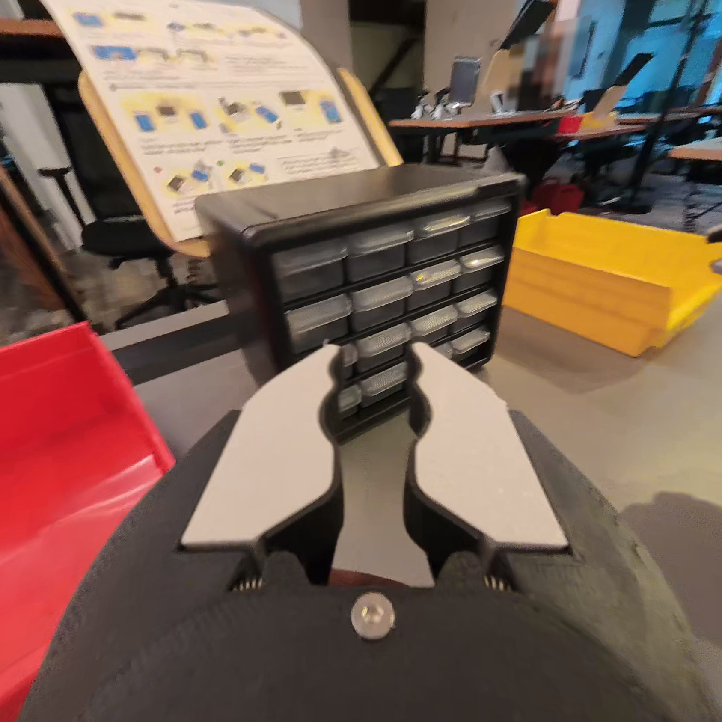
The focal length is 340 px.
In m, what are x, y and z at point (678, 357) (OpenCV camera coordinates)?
(0.405, -0.003, 0.423)

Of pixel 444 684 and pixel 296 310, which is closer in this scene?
pixel 444 684

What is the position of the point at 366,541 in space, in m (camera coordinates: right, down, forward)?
(0.005, 0.144, 0.266)

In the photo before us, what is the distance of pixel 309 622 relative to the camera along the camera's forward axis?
0.047 m

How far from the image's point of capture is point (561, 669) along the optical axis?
41 millimetres

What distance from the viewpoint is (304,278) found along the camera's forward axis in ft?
0.836

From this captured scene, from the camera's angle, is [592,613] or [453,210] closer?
[592,613]

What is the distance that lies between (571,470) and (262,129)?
0.493m

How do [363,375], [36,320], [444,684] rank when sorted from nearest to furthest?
1. [444,684]
2. [363,375]
3. [36,320]

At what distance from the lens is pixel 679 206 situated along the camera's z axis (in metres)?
3.532

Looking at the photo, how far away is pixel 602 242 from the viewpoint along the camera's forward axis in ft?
1.895

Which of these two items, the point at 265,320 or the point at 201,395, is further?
the point at 201,395

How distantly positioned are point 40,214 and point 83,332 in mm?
4997

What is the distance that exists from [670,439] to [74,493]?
568mm

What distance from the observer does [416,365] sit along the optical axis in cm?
11.3

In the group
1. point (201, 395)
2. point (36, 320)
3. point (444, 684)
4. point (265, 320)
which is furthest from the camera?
point (36, 320)

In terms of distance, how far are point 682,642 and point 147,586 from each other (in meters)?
0.081

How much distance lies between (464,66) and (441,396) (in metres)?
3.775

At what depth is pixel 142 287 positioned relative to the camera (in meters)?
2.534

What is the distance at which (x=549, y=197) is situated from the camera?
3149 mm

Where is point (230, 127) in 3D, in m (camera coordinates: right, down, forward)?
(-0.148, -0.264, 0.414)

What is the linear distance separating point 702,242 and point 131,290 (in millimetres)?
2918

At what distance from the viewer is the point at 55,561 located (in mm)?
272
